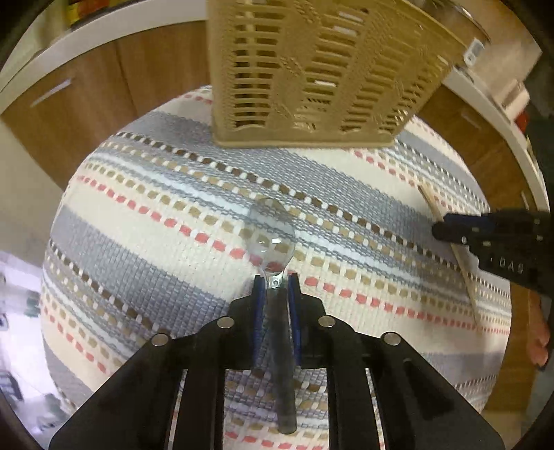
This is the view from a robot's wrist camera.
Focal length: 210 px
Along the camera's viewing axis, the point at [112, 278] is 12 centimetres out.
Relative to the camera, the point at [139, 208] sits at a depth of 14 centimetres.
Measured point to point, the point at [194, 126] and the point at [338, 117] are 12 centimetres apart.
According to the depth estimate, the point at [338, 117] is 15 centimetres from the camera.
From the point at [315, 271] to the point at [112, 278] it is 15 centimetres.
